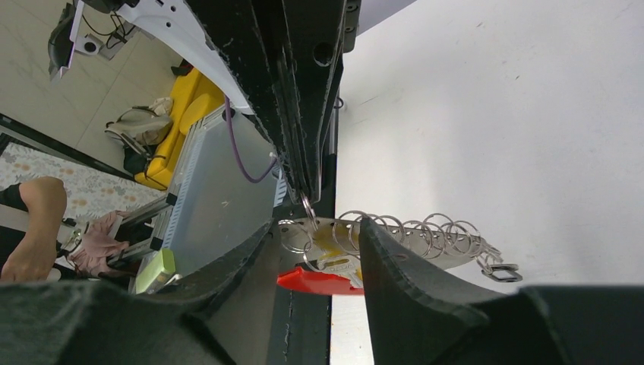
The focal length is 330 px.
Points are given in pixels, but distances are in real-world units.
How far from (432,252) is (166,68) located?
3295mm

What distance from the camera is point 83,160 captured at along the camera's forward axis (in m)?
2.310

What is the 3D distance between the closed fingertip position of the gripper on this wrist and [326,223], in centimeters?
2.8

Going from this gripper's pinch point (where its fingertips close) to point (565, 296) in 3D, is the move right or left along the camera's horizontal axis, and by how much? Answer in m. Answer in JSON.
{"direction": "right", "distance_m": 0.025}

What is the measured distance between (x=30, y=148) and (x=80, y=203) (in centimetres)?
44.9

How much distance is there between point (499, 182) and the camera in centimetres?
35.9

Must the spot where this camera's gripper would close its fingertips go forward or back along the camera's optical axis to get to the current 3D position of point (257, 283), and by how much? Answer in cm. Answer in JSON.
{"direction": "back", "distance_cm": 5.7}

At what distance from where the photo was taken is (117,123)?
240.0cm

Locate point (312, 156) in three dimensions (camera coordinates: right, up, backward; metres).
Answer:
(-0.005, 0.014, -0.155)

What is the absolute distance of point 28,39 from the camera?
218.5cm

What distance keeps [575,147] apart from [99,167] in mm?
2780

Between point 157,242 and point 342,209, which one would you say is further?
point 157,242

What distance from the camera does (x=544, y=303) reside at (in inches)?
1.25

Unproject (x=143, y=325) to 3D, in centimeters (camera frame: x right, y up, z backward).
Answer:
(-2.2, -1.7, -4.0)

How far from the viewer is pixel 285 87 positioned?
0.437ft

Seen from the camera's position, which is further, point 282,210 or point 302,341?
point 282,210

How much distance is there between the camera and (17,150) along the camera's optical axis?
80.22 inches

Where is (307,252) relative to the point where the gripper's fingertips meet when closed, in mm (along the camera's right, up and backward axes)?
(-7, -19, -33)

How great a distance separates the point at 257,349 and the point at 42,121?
283.7cm

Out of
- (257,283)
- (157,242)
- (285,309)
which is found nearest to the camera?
(257,283)

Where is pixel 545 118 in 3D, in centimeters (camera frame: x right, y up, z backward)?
(24.9, 7.5, -36.1)

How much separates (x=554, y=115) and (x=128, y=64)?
3.107 m

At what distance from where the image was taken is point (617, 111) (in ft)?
1.054

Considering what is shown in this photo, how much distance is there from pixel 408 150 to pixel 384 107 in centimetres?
10.6

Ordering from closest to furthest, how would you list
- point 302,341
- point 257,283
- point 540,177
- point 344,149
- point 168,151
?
1. point 257,283
2. point 540,177
3. point 302,341
4. point 344,149
5. point 168,151

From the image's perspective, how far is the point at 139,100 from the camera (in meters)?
2.681

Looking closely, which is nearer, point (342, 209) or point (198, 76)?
point (342, 209)
